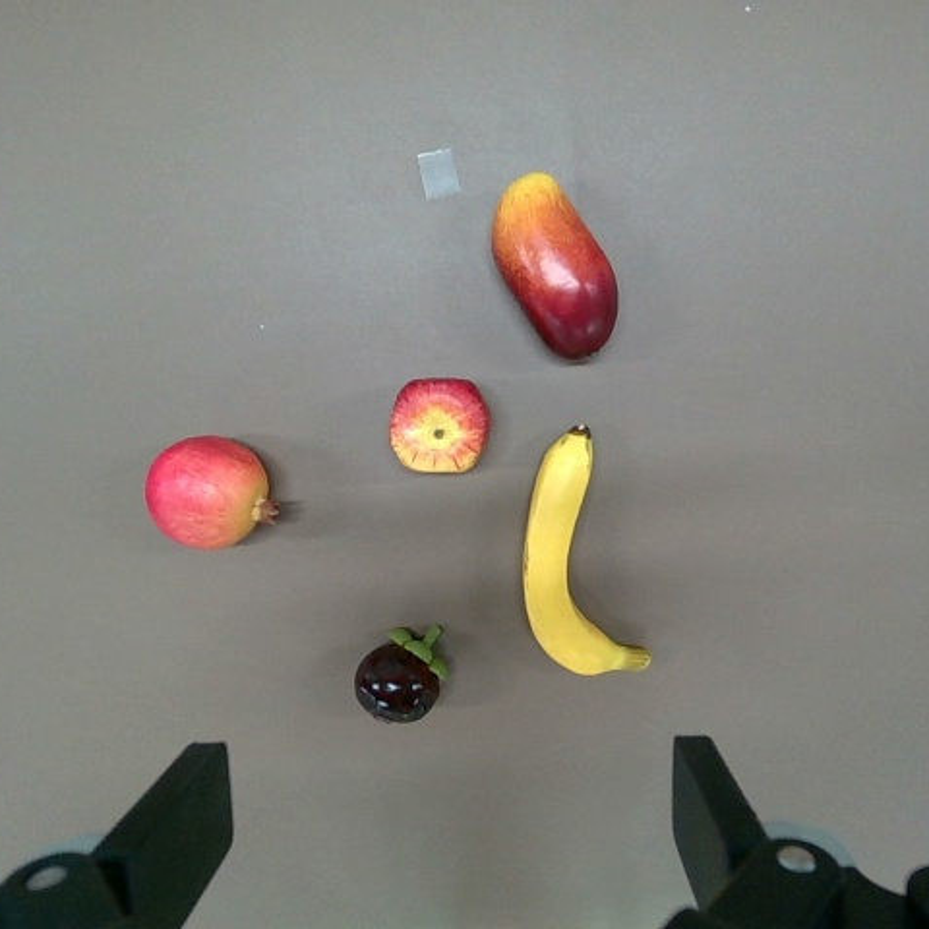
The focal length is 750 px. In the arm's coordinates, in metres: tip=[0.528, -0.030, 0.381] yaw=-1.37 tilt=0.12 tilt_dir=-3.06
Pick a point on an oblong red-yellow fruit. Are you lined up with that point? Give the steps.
Oblong red-yellow fruit: pixel (550, 260)
Going straight down, the gripper lands at: (496, 450)
Gap right in the image ~ 0.038 m
Gap up in the image ~ 0.129 m
Image right, in the arm's axes = (cos(yaw), sin(yaw)) = (cos(-1.37), sin(-1.37)) = (0.199, -0.980)
Image up, in the arm's axes = (-sin(yaw), cos(yaw)) = (0.980, 0.199)
Move = gap right * image right + gap up * image up = 0.038 * (0.199, -0.980) + 0.129 * (0.980, 0.199) = (0.134, -0.012) m
Goal = tip + move = (0.528, -0.030) + (0.134, -0.012) = (0.662, -0.042) m
Distance to move = sqrt(0.134**2 + (-0.012)**2) = 0.135 m
Lined up (within 0.02 m)? 0.135 >= 0.02, so no
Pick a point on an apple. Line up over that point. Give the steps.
Apple: pixel (440, 417)
Going straight down, the gripper lands at: (496, 450)
Gap right in the image ~ -0.034 m
Gap up in the image ~ 0.033 m
Image right, in the arm's axes = (cos(yaw), sin(yaw)) = (cos(-1.37), sin(-1.37)) = (0.199, -0.980)
Image up, in the arm's axes = (-sin(yaw), cos(yaw)) = (0.980, 0.199)
Move = gap right * image right + gap up * image up = -0.034 * (0.199, -0.980) + 0.033 * (0.980, 0.199) = (0.026, 0.040) m
Goal = tip + move = (0.528, -0.030) + (0.026, 0.040) = (0.554, 0.010) m
Distance to move = sqrt(0.026**2 + 0.040**2) = 0.048 m
Lined up to begin with (within 0.02 m)? 0.048 >= 0.02, so no
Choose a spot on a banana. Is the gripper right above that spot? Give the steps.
Banana: pixel (568, 637)
Going straight down, the gripper lands at: (496, 450)
Gap right in the image ~ 0.050 m
Gap up in the image ~ -0.131 m
Image right, in the arm's axes = (cos(yaw), sin(yaw)) = (cos(-1.37), sin(-1.37)) = (0.199, -0.980)
Image up, in the arm's axes = (-sin(yaw), cos(yaw)) = (0.980, 0.199)
Move = gap right * image right + gap up * image up = 0.050 * (0.199, -0.980) + (-0.131) * (0.980, 0.199) = (-0.118, -0.075) m
Goal = tip + move = (0.528, -0.030) + (-0.118, -0.075) = (0.410, -0.105) m
Distance to move = sqrt((-0.118)**2 + (-0.075)**2) = 0.140 m
Lined up (within 0.02 m)? 0.140 >= 0.02, so no
